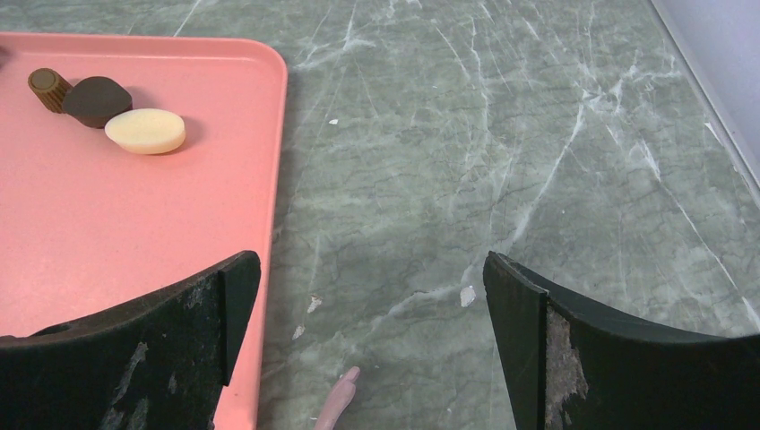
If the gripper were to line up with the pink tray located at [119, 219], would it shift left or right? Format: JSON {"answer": "left"}
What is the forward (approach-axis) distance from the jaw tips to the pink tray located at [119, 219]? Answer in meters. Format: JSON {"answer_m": 0.046}
